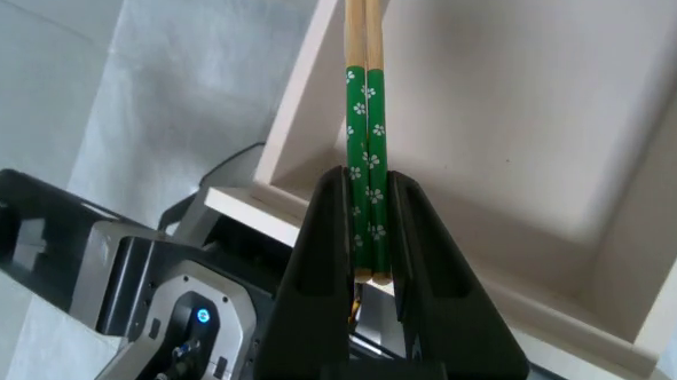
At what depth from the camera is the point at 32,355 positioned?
1.23 metres

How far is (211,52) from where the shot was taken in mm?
994

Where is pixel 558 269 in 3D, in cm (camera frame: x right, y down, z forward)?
(24.5, 8.9, 41.5)

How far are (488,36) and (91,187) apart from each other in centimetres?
118.4

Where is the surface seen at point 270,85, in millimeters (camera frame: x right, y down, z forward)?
(-171, -264, 948)

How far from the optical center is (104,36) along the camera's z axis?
3.454 ft

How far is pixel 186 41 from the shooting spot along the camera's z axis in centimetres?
101.4

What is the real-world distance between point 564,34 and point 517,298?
0.985ft

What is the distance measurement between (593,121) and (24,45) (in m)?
1.19

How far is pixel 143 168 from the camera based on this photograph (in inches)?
42.54

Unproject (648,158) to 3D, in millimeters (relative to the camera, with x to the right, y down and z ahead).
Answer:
(303, -31, 362)

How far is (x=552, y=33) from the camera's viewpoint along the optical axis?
415mm

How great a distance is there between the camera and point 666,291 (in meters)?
0.27

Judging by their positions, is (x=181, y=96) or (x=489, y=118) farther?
(x=181, y=96)

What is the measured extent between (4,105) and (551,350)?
122.1cm

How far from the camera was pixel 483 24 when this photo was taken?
17.17 inches

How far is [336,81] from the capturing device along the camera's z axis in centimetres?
42.0

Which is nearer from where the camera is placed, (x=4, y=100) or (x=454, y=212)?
(x=454, y=212)

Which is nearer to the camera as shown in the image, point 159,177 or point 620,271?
point 620,271

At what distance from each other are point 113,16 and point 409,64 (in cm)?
98.8

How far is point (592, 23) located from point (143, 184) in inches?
43.03

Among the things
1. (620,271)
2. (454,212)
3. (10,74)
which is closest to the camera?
(620,271)

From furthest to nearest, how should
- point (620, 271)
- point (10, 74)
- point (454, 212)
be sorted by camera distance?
point (10, 74), point (454, 212), point (620, 271)
